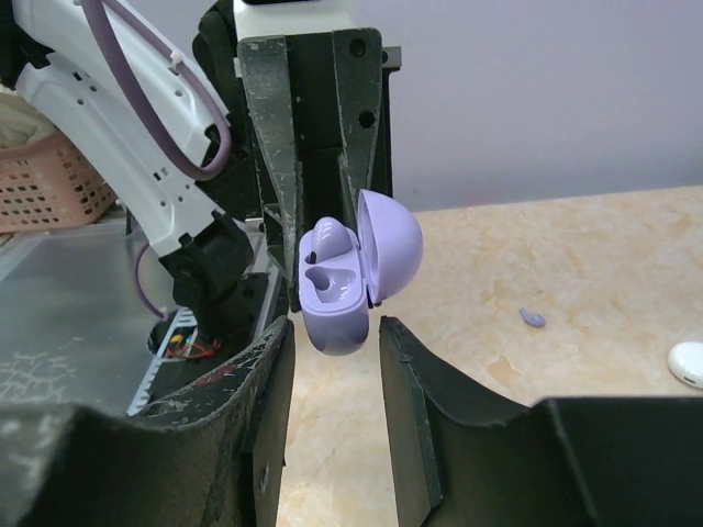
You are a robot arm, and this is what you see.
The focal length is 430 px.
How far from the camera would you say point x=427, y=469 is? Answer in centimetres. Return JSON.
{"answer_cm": 6.7}
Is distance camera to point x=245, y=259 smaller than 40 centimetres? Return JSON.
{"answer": false}
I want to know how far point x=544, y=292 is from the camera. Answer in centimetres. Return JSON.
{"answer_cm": 52.2}
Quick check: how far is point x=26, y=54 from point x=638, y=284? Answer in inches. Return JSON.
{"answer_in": 26.0}
